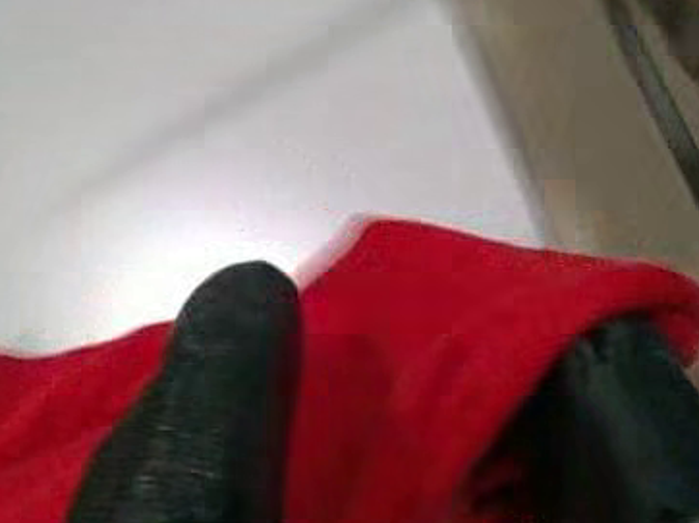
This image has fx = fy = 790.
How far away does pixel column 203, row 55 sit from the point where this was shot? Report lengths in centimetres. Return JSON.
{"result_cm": 32.3}
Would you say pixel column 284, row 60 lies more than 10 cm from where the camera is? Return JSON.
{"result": true}
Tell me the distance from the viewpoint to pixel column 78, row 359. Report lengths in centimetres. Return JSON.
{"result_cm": 25.9}
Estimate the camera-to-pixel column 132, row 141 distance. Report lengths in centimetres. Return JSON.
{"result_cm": 31.4}
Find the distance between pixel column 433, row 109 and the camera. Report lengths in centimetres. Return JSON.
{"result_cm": 25.7}
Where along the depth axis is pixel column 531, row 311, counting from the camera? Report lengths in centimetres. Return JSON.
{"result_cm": 7.2}
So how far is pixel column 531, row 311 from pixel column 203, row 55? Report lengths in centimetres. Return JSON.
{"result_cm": 27.7}
